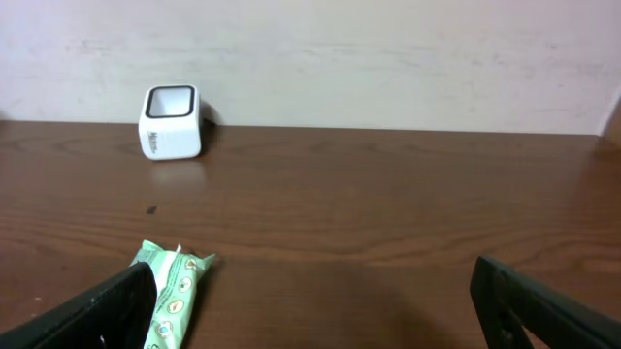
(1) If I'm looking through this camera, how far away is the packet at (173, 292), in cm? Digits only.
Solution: 25.0
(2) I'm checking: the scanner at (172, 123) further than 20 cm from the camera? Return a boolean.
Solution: true
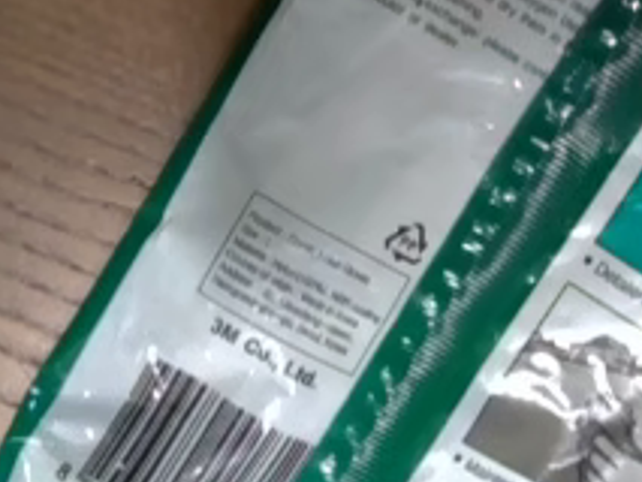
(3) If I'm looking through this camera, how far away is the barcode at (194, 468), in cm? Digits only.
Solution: 19.6
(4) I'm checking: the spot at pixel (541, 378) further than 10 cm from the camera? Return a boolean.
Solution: true
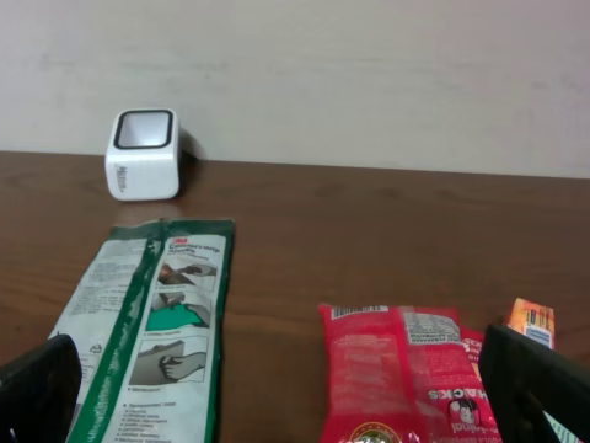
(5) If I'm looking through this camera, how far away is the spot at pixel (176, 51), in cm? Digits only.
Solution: 53.0
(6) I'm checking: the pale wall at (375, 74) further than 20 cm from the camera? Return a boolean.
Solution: true
